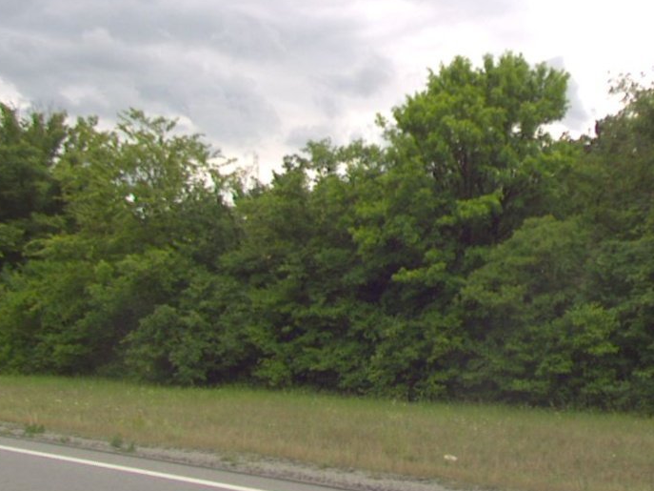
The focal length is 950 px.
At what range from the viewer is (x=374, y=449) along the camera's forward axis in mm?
13848

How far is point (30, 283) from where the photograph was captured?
133ft

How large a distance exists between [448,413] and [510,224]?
22.2ft

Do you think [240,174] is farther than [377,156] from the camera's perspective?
Yes

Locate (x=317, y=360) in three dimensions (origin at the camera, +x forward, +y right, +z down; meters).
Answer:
(25.80, -0.24, 3.06)

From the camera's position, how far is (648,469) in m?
11.6

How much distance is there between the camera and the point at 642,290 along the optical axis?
1959 cm

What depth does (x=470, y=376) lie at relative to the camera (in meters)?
22.2

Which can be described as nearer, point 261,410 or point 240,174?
point 261,410

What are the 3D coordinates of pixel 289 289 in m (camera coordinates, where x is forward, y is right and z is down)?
(26.35, -0.99, 1.18)

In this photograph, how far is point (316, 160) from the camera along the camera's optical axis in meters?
28.2

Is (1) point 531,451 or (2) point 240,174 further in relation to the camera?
(2) point 240,174

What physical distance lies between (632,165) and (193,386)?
14750 millimetres

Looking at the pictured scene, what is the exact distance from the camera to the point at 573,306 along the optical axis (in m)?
22.8

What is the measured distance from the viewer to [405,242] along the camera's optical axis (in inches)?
904

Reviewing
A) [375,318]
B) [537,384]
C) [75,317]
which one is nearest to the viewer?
[537,384]

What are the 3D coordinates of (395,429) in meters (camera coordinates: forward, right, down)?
(16.43, 1.22, 3.13)

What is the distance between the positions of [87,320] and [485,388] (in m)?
17.8

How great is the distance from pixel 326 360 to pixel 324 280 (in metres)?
3.82

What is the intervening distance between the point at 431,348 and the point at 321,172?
34.2 ft

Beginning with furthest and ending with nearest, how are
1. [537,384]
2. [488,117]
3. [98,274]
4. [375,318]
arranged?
[98,274] > [375,318] > [488,117] > [537,384]

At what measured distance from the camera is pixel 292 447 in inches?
541

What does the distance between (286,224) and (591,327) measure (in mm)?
10299
